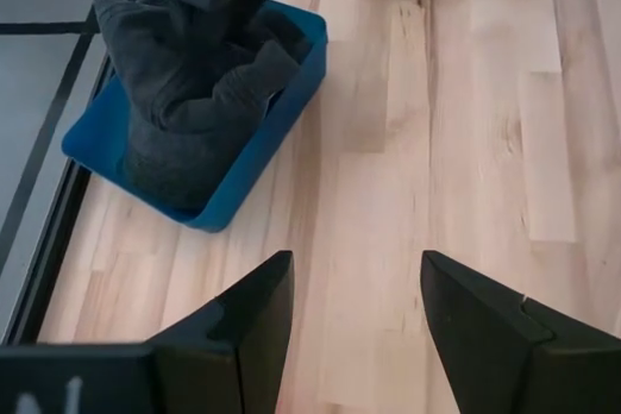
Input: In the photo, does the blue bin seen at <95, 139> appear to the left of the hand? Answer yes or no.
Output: Yes
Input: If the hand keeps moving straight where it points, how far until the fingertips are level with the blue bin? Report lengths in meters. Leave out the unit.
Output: 0.329
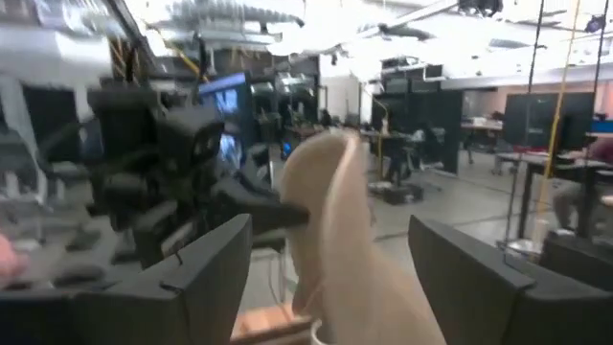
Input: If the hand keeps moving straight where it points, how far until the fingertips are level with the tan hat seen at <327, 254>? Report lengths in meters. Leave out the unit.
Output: 0.059
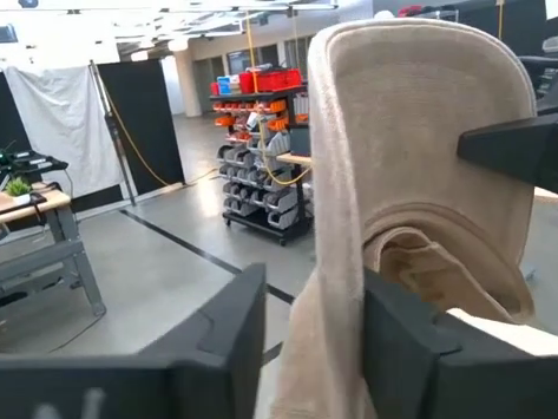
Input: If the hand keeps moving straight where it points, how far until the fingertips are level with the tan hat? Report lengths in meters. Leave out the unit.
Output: 0.063
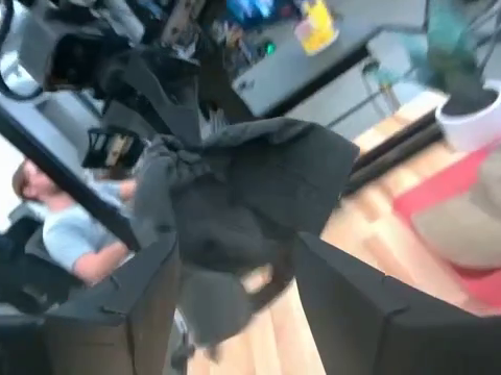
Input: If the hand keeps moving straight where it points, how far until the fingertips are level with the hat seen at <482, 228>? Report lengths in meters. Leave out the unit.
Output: 0.270
